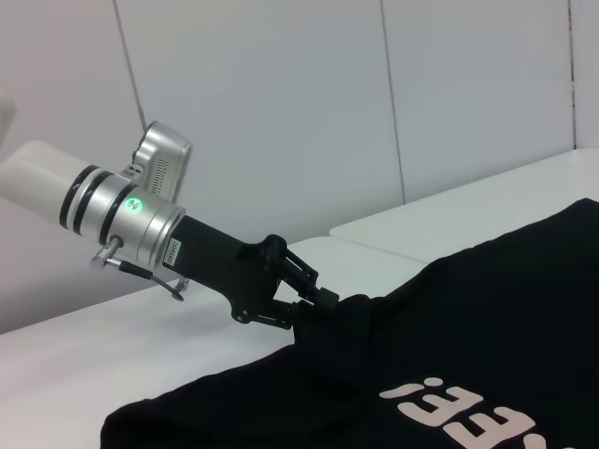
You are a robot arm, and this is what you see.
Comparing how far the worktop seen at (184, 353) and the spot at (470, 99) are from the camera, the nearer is the worktop seen at (184, 353).
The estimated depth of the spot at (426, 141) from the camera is 102.9 cm.
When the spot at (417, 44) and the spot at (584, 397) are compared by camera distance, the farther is the spot at (417, 44).
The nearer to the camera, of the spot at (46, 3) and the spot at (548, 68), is the spot at (46, 3).
